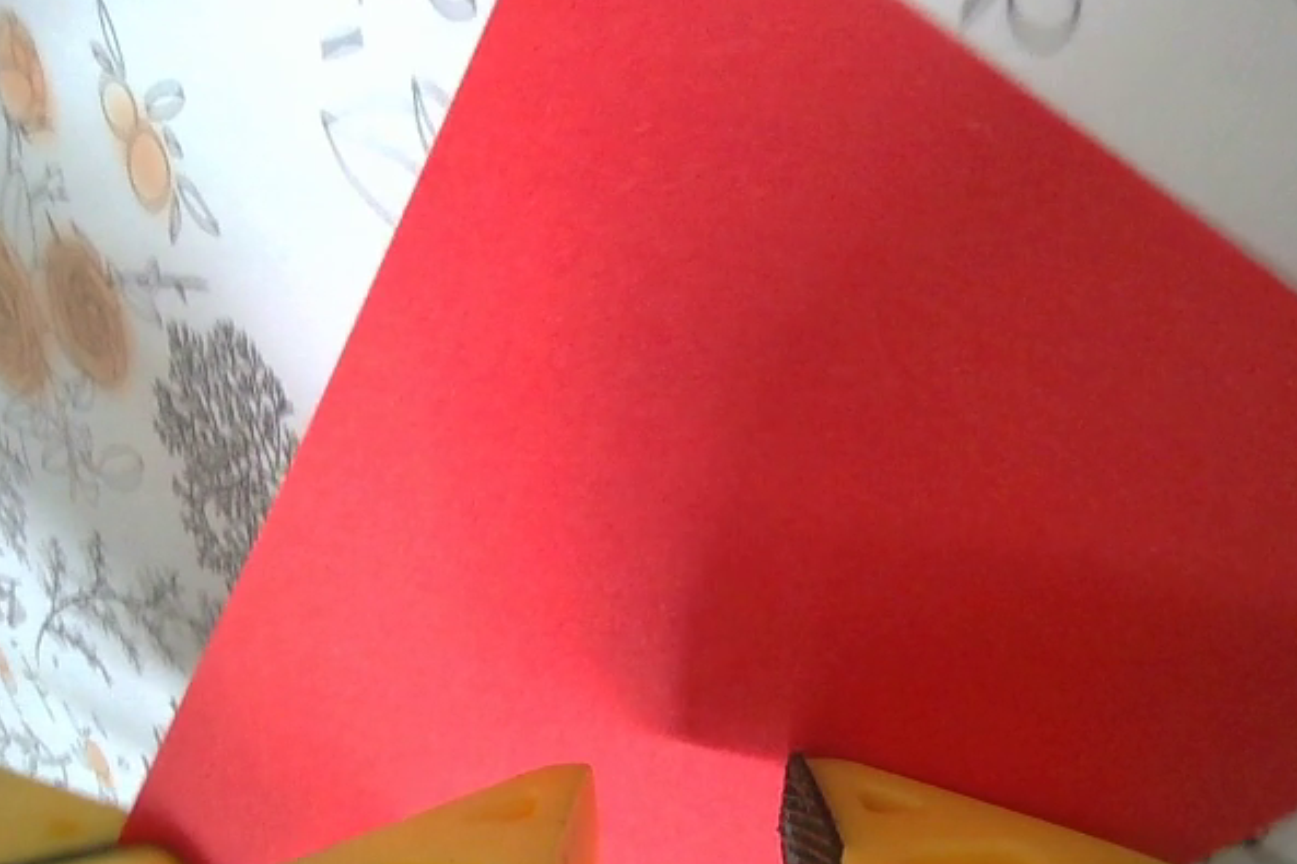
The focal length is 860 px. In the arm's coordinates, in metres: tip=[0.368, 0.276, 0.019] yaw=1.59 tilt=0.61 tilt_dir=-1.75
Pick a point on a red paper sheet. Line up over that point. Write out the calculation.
Red paper sheet: at (786, 401)
Where the gripper would land: (715, 781)
Gap right in the image ~ 0.008 m
Gap up in the image ~ 0.045 m
Image right, in the arm's axes = (cos(yaw), sin(yaw)) = (cos(1.59), sin(1.59)) = (-0.019, 1.000)
Image up, in the arm's axes = (-sin(yaw), cos(yaw)) = (-1.000, -0.019)
Move = gap right * image right + gap up * image up = 0.008 * (-0.019, 1.000) + 0.045 * (-1.000, -0.019) = (-0.045, 0.007) m
Target = tip + move = (0.368, 0.276) + (-0.045, 0.007) = (0.323, 0.283) m
Distance to move = sqrt((-0.045)**2 + 0.007**2) = 0.046 m
Lined up to begin with (within 0.02 m)? 0.046 >= 0.02, so no
